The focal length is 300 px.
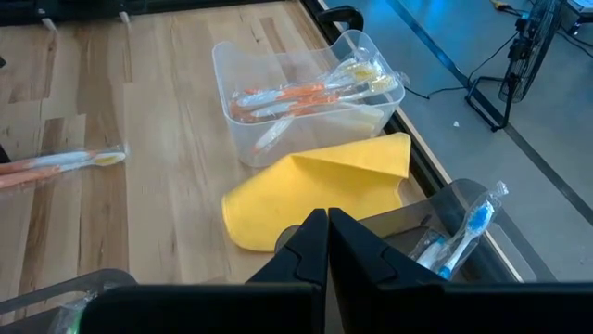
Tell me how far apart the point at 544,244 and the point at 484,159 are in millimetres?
479

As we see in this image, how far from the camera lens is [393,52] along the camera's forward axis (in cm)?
209.6

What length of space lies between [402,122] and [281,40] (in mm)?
252

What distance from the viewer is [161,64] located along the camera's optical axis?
442 millimetres

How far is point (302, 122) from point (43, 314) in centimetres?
27.1

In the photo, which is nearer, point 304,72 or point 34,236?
point 34,236

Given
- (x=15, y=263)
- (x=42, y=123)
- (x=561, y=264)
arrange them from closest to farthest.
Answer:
1. (x=15, y=263)
2. (x=42, y=123)
3. (x=561, y=264)

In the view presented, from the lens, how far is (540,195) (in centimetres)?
147.7

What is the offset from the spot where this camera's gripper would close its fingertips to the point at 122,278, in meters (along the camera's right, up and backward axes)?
(-0.130, -0.055, -0.088)

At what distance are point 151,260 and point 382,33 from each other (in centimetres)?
234.8

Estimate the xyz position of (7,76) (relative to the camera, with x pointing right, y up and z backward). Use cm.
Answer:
(-39.5, 12.2, -39.8)

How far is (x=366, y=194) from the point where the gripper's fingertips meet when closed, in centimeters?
23.4

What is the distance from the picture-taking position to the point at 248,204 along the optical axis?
11.35 inches

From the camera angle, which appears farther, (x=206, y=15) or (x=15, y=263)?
(x=206, y=15)

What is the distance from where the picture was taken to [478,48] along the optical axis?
87.88 inches

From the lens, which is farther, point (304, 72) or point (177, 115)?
point (304, 72)

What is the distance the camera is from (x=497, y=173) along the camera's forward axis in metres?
1.532

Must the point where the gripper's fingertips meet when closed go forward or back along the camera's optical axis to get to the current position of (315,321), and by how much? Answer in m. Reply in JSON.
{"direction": "back", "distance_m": 0.073}

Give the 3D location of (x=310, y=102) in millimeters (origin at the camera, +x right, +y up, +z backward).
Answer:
(11, 79, -364)

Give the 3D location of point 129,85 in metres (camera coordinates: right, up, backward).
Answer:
(-0.239, 0.113, -0.410)

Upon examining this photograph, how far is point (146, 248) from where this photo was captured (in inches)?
11.28

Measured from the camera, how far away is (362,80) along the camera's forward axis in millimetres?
344

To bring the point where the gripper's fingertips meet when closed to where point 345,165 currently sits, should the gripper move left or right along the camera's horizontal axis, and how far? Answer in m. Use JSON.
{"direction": "right", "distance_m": 0.035}

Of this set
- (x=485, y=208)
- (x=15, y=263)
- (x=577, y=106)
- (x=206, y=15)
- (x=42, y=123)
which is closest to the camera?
(x=485, y=208)

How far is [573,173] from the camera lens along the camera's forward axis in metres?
1.577

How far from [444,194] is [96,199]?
349mm

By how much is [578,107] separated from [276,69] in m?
2.349
